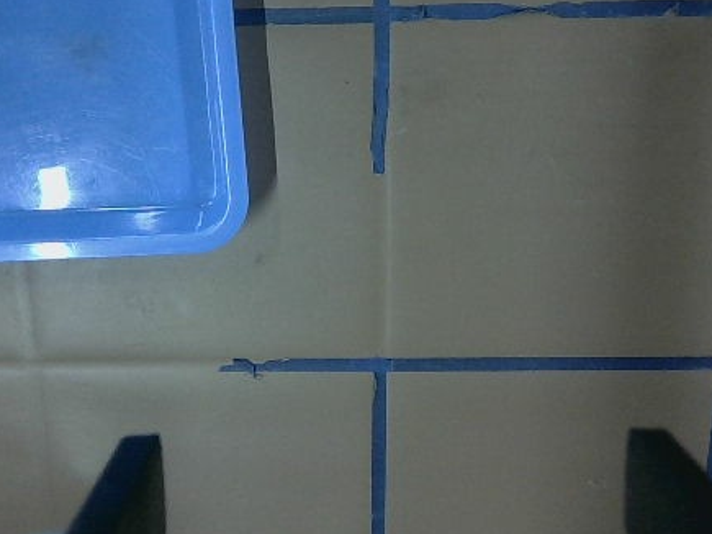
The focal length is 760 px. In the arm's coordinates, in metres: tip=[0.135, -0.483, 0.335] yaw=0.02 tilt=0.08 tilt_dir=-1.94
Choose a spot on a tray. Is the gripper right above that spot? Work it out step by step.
Tray: at (223, 27)
Where the gripper would land: (368, 167)
Error right in the image ≈ -0.084 m
Error up in the image ≈ 0.092 m
Image right, in the arm's axes = (cos(yaw), sin(yaw)) = (cos(0.02), sin(0.02)) = (1.000, 0.020)
Image up, in the arm's axes = (-sin(yaw), cos(yaw)) = (-0.020, 1.000)
Move = error right · image right + error up · image up = -0.084 · (1.000, 0.020) + 0.092 · (-0.020, 1.000) = (-0.086, 0.090) m
Target = tip + move = (0.135, -0.483) + (-0.086, 0.090) = (0.049, -0.393) m
Distance to move = √((-0.086)² + 0.090²) = 0.124 m
Lined up (within 0.02 m)? 0.124 ≥ 0.02, so no
